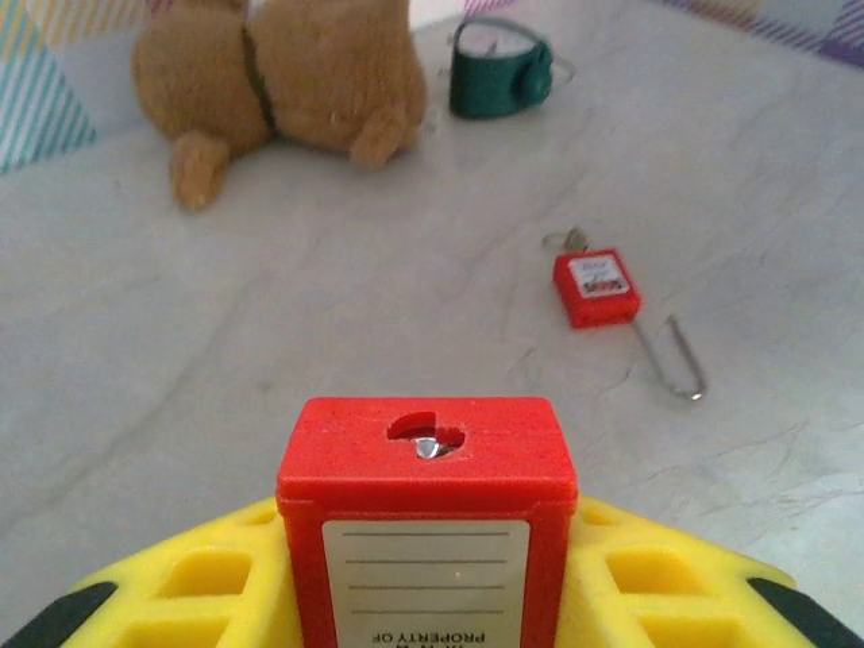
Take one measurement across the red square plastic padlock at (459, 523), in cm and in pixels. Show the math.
Physical span ~ 3.6 cm
Opposite edges: (285, 523), (570, 523)
Apparent span = 570 - 285 = 285 px
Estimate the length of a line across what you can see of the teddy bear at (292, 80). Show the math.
Physical span ~ 21.7 cm
Opposite edges: (145, 115), (416, 52)
Apparent span = sqrt((416 - 145)**2 + (115 - 52)**2) = 278 px
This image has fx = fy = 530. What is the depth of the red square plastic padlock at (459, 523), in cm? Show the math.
Depth = focal length * physical span / apparent span = 530 * 3.6 / 285 = 6.7 cm
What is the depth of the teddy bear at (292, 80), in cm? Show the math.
Depth = focal length * physical span / apparent span = 530 * 21.7 / 278 = 41.4 cm
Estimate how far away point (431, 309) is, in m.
0.330
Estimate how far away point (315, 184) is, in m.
0.423
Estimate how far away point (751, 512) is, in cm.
23.9
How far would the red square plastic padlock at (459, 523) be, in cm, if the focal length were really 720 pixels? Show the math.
Depth = focal length * physical span / apparent span = 720 * 3.6 / 285 = 9.1 cm
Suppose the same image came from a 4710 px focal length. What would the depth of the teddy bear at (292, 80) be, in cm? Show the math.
Depth = focal length * physical span / apparent span = 4710 * 21.7 / 278 = 367.7 cm
